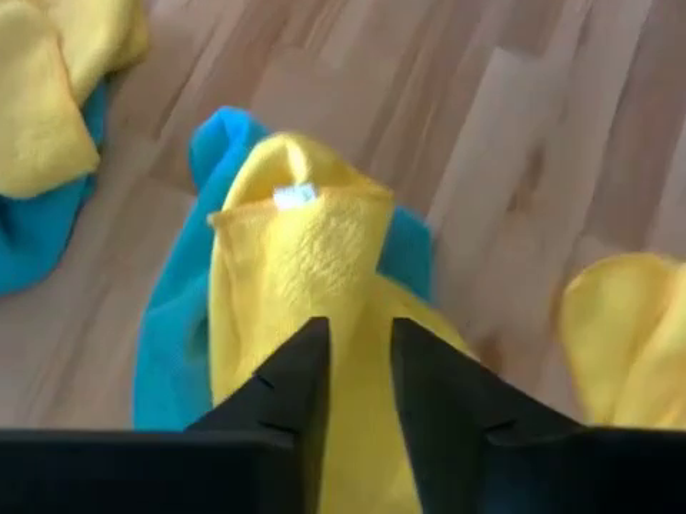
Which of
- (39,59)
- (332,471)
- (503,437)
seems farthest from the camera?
(39,59)

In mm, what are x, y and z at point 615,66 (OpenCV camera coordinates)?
(180, -127, 313)

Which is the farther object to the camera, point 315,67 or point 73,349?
point 315,67

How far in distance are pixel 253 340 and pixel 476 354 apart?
0.443ft

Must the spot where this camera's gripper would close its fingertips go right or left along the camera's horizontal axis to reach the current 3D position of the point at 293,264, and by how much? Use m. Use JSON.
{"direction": "left", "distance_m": 0.028}

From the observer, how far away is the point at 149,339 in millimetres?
238

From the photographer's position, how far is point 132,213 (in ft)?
0.92

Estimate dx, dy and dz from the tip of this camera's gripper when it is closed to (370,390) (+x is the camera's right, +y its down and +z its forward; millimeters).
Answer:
(8, 44, 111)

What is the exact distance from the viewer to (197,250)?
25.6cm

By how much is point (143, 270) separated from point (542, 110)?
0.891 ft

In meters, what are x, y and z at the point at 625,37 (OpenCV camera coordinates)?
(0.190, -0.148, 0.318)

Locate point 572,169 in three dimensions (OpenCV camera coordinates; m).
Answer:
(0.145, -0.056, 0.298)

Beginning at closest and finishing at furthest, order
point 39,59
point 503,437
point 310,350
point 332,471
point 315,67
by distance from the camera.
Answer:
point 503,437
point 310,350
point 332,471
point 39,59
point 315,67

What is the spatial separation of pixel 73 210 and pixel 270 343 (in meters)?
0.16

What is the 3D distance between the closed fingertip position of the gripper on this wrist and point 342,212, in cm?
11.2

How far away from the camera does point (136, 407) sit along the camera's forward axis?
0.23 m

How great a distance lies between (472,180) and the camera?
11.57 inches

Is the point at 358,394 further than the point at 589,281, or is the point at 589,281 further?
the point at 589,281

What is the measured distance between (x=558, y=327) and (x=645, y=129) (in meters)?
0.14

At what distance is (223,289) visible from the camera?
23.4 centimetres

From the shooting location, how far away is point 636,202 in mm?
296

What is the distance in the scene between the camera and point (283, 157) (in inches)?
9.19

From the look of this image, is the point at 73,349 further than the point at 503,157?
No

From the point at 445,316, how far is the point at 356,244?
0.09 meters

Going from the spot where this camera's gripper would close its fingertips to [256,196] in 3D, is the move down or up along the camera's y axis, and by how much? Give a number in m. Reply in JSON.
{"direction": "up", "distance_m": 0.051}

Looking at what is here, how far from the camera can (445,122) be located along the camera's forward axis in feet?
0.99

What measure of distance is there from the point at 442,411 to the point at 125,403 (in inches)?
9.49
